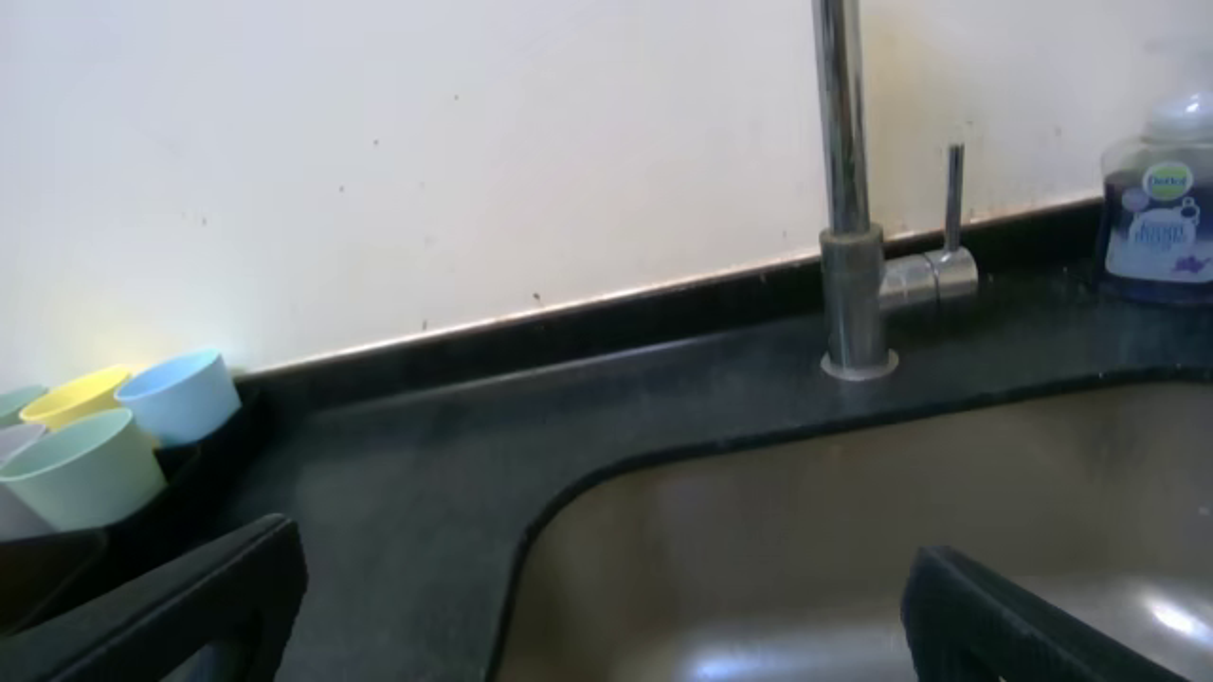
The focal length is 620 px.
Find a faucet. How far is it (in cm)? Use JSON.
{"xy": [869, 285], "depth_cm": 37.8}
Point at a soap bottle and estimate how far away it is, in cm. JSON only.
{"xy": [1157, 230], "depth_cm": 38.4}
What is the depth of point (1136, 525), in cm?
37.8
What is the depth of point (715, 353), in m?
0.471
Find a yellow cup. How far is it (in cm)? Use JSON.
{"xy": [78, 398], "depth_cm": 50.0}
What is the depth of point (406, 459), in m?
0.444
